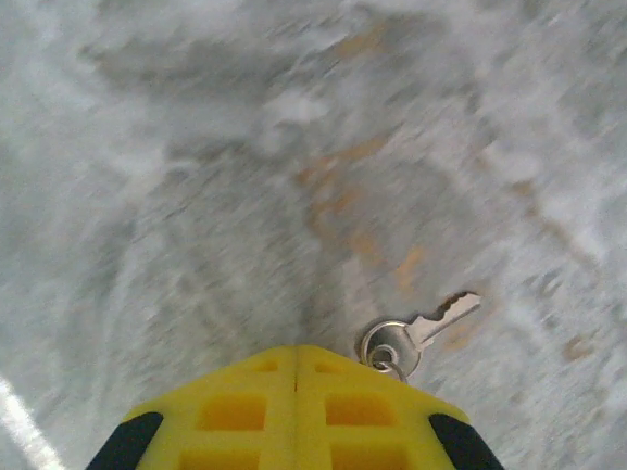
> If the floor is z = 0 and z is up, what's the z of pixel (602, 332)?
0.0cm.
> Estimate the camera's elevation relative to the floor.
8.5cm.
